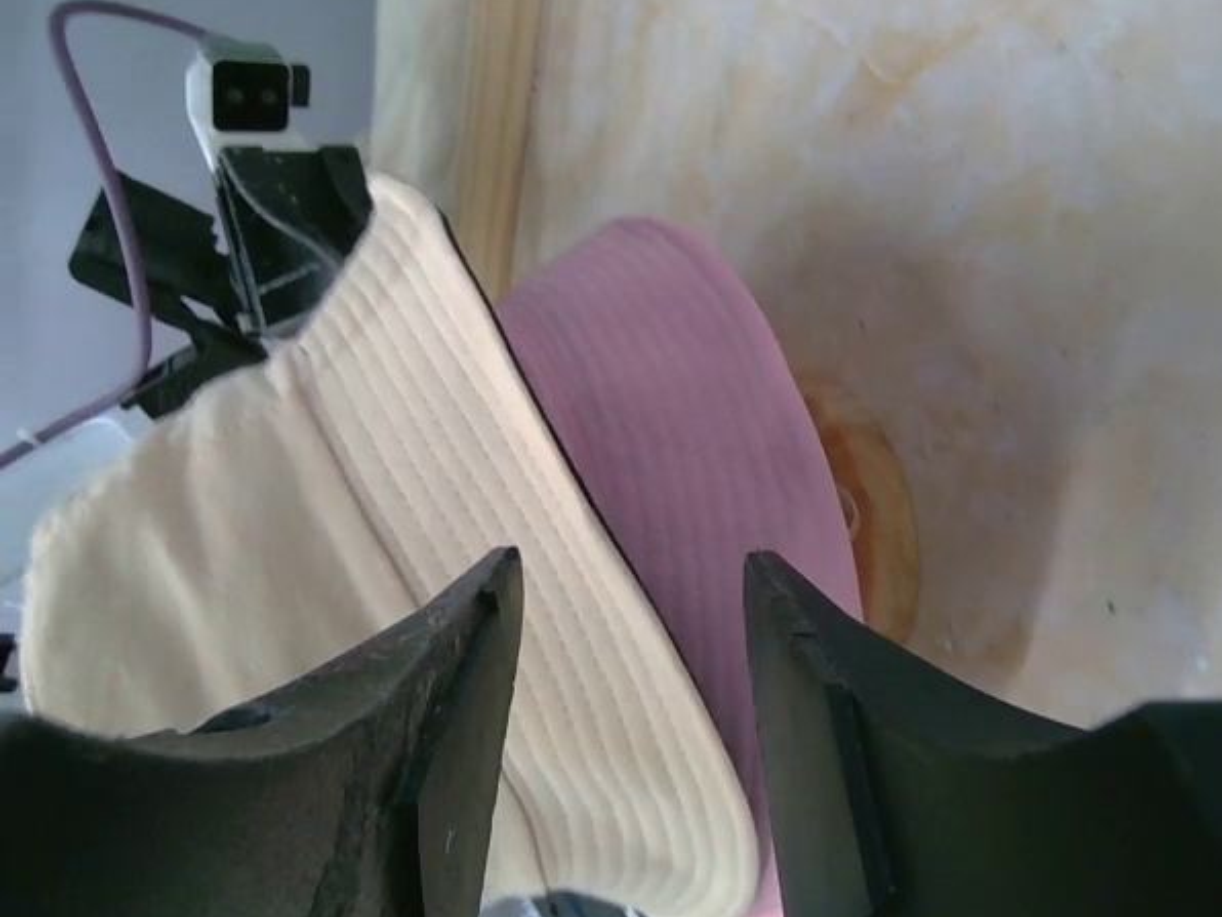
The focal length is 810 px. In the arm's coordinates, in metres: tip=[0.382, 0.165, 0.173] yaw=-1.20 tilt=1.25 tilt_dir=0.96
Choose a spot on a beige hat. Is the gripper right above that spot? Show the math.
Beige hat: at (343, 474)
Going straight down, the gripper lands at: (1102, 535)
Offset right in the picture ≈ -0.079 m
Offset up in the picture ≈ 0.016 m
Picture right, in the arm's axes = (cos(yaw), sin(yaw)) = (cos(-1.20), sin(-1.20)) = (0.362, -0.932)
Picture up, in the arm's axes = (-sin(yaw), cos(yaw)) = (0.932, 0.362)
Move = offset right × picture right + offset up × picture up = -0.079 × (0.362, -0.932) + 0.016 × (0.932, 0.362) = (-0.014, 0.079) m
New position = tip + move = (0.382, 0.165) + (-0.014, 0.079) = (0.368, 0.244) m
Distance to move = √((-0.014)² + 0.079²) = 0.080 m
Lined up (within 0.02 m)? 0.080 ≥ 0.02, so no
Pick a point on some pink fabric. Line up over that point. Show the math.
Pink fabric: at (644, 349)
Going straight down, the gripper lands at: (1102, 535)
Offset right in the picture ≈ -0.055 m
Offset up in the picture ≈ 0.049 m
Picture right, in the arm's axes = (cos(yaw), sin(yaw)) = (cos(-1.20), sin(-1.20)) = (0.362, -0.932)
Picture up, in the arm's axes = (-sin(yaw), cos(yaw)) = (0.932, 0.362)
Move = offset right × picture right + offset up × picture up = -0.055 × (0.362, -0.932) + 0.049 × (0.932, 0.362) = (0.026, 0.069) m
New position = tip + move = (0.382, 0.165) + (0.026, 0.069) = (0.408, 0.234) m
Distance to move = √(0.026² + 0.069²) = 0.074 m
Lined up before the move (within 0.02 m)? 0.074 ≥ 0.02, so no
